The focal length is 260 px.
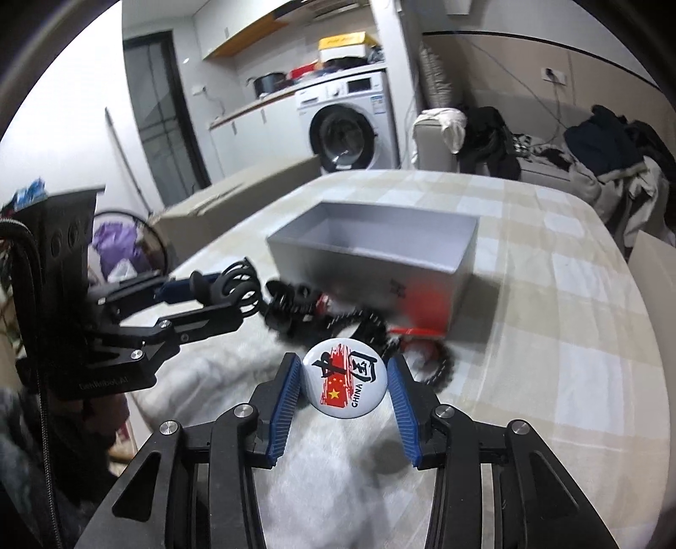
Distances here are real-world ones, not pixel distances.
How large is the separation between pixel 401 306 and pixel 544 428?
14.2cm

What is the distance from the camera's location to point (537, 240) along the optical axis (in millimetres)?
273

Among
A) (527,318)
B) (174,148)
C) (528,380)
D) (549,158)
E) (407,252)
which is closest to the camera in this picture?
(528,380)

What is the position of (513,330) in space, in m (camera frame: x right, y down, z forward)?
(0.140, 0.031, 0.183)

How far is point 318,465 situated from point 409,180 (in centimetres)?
54.6

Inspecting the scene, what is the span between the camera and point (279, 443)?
0.07 m

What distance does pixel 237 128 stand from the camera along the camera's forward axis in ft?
5.78

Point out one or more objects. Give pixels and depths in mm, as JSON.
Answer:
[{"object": "round white badge", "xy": [345, 380], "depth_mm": 117}, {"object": "box", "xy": [461, 262], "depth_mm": 167}]

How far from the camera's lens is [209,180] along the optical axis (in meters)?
2.12

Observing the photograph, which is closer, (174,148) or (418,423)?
(418,423)

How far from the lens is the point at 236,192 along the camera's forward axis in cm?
55.1

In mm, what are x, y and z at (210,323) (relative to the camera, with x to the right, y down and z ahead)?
(-80, 18, 138)

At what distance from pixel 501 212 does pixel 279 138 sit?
1824 mm

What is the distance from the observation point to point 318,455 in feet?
0.46

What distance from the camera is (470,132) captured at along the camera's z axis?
958 mm

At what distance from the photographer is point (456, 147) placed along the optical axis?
933mm

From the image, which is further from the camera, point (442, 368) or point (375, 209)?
point (375, 209)

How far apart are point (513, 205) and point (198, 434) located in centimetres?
49.0
